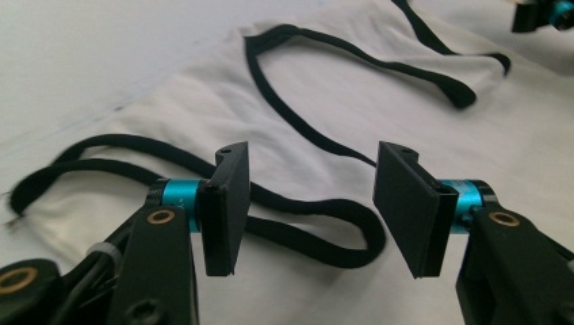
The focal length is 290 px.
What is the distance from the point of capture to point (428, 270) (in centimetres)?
7.8

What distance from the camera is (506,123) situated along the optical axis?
20.6 centimetres

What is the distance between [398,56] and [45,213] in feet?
0.817

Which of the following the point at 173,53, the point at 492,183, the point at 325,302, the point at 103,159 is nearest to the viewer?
the point at 325,302

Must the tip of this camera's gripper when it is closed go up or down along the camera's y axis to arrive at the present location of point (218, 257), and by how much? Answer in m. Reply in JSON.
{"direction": "down", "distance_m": 0.018}

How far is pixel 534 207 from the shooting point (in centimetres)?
16.3

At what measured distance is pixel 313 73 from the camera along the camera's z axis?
216mm

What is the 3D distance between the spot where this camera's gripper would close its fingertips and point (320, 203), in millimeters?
34

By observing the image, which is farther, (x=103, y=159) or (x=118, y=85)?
(x=118, y=85)

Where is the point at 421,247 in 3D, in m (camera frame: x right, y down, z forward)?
(0.036, 0.023, 0.078)

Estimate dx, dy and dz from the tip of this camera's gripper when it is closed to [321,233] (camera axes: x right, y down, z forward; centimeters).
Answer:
(0.6, 2.6, 2.4)

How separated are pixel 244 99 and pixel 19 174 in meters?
0.120

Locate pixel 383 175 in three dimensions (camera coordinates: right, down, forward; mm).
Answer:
(34, 4, 104)

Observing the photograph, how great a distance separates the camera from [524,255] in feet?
0.191

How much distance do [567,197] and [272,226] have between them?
175mm

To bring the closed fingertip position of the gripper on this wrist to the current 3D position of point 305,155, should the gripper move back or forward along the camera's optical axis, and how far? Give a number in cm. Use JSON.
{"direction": "forward", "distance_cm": 5.2}

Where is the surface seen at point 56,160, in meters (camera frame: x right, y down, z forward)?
(-0.114, -0.001, 0.144)

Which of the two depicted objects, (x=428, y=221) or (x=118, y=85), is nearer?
(x=428, y=221)

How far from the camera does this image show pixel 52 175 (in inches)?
5.42

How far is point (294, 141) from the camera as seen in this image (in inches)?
6.73

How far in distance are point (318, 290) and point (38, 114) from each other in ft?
0.573

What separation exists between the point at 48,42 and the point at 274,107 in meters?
0.164

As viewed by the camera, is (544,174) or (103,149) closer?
(103,149)

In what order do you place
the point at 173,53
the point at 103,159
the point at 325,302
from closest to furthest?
1. the point at 325,302
2. the point at 103,159
3. the point at 173,53

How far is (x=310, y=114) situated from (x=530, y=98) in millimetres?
182

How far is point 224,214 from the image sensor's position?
77 millimetres

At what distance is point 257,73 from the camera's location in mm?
204
